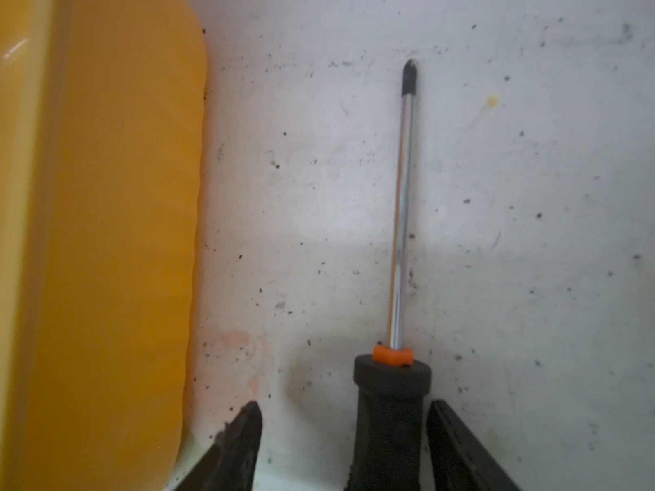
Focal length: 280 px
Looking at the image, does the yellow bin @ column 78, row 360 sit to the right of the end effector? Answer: No.
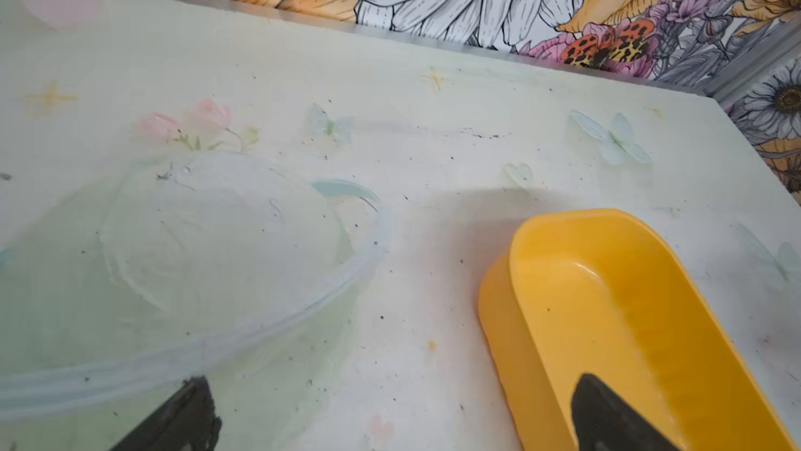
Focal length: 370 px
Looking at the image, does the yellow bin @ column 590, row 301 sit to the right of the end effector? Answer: Yes.
